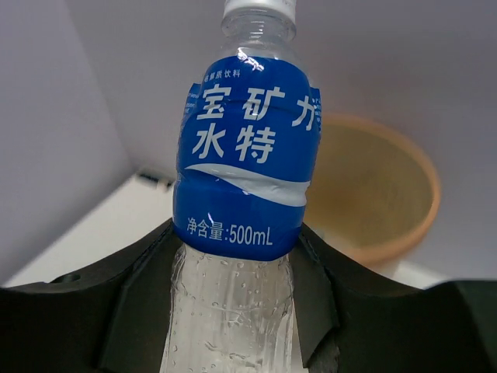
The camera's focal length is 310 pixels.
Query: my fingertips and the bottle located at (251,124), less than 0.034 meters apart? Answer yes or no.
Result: no
